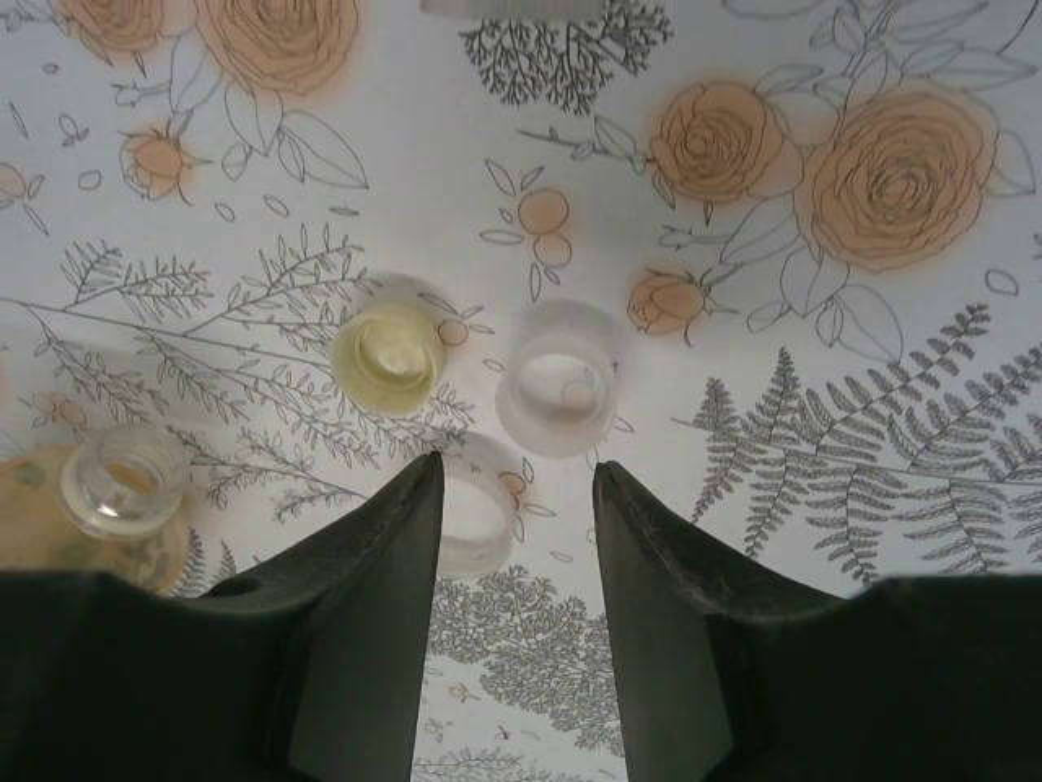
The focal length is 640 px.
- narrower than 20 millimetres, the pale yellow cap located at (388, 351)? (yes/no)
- no
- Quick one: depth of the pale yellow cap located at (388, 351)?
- Somewhere near 0.183 metres.
